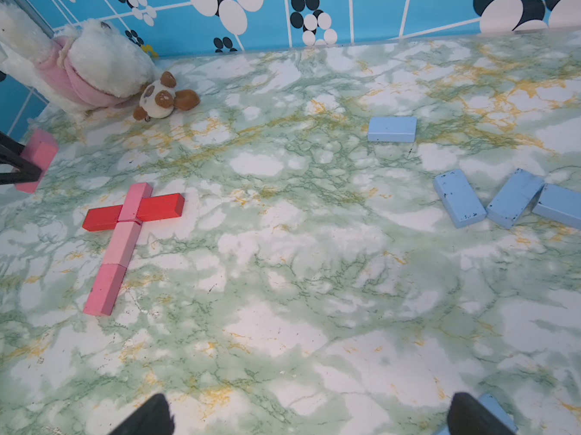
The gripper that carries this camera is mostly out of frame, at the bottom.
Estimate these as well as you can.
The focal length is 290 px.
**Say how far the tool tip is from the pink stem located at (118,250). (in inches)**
Approximately 15.0 inches

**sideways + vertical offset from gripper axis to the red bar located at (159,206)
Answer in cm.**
20.2 centimetres left, 4.6 centimetres down

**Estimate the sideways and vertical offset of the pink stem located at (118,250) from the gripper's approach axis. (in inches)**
9.7 inches left, 3.5 inches down

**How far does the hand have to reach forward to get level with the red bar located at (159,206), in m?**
Approximately 0.318 metres

